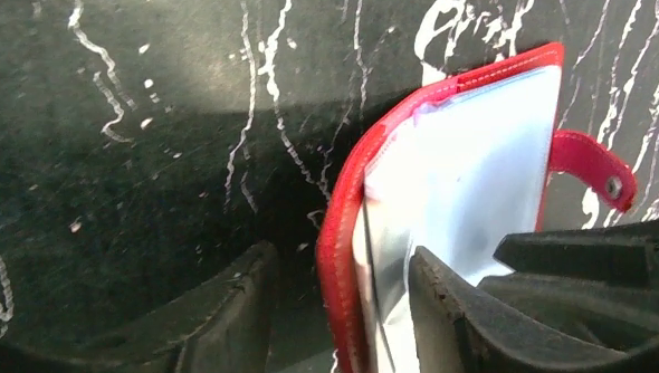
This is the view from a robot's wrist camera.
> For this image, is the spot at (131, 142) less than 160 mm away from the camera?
Yes.
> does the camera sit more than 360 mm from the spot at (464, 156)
No.
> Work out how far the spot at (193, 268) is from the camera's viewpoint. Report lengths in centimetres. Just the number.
13.8
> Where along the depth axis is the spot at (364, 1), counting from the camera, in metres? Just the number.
0.132
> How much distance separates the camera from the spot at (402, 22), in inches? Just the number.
5.6
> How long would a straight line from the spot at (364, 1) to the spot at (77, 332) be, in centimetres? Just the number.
11.6
